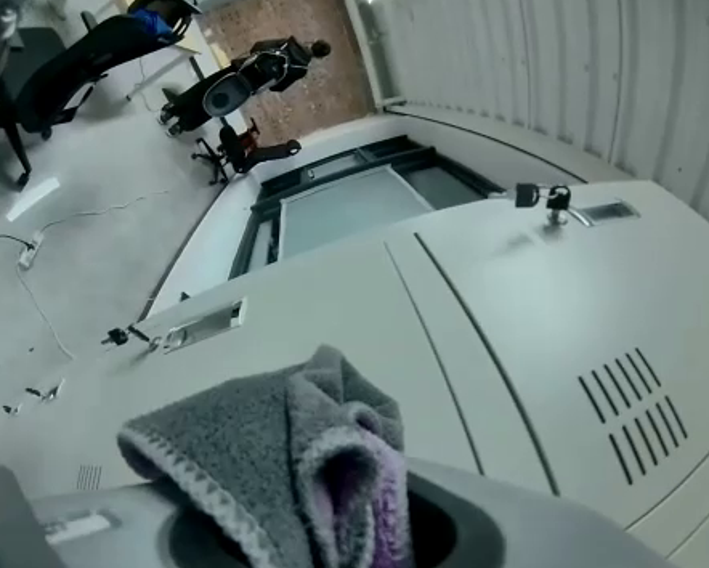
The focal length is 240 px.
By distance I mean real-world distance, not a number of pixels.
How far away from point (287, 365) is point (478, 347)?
0.405 feet

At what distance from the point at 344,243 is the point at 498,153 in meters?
2.143

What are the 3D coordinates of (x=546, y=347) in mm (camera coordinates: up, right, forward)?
(-32, 112, 117)

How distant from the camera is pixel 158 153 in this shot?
5.982 ft

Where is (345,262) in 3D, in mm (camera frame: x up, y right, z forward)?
(20, -8, 227)

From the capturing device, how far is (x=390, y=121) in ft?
11.016

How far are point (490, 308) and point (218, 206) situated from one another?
9.137ft

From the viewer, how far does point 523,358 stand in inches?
4.59

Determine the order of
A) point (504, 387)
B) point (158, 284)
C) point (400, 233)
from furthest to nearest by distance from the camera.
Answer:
point (158, 284) → point (400, 233) → point (504, 387)

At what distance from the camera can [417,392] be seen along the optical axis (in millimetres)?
120

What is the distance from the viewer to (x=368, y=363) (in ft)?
0.463

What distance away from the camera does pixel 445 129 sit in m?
2.379

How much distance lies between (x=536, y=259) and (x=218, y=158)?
3.669 metres

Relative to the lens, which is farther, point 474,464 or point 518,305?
point 518,305

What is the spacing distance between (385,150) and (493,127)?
1.782 metres

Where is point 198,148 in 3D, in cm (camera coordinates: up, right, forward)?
(177.7, -190.3, 259.6)

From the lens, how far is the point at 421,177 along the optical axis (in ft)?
8.355

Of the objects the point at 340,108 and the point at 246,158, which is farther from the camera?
the point at 340,108

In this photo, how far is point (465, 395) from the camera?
11.1 cm

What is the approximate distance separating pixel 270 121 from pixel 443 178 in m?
3.155

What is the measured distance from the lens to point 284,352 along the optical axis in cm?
16.5

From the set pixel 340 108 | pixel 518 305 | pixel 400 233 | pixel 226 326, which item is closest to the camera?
pixel 518 305

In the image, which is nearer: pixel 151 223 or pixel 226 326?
pixel 226 326
